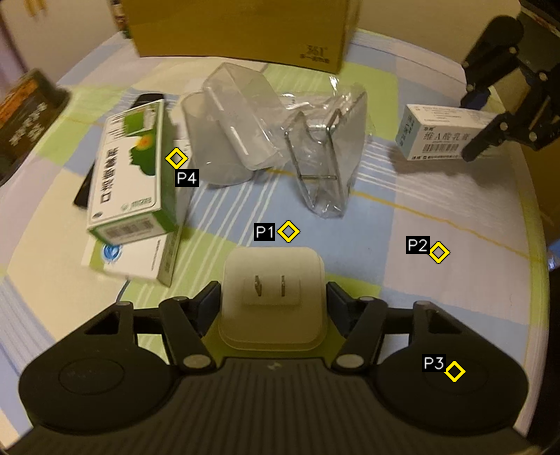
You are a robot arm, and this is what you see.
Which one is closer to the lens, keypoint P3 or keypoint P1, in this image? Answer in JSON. {"result": "keypoint P3"}
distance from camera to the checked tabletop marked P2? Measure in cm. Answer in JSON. {"result_cm": 17.6}
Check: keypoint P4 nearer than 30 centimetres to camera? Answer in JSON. {"result": true}
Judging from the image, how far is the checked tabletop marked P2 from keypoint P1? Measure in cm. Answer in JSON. {"result_cm": 12.1}
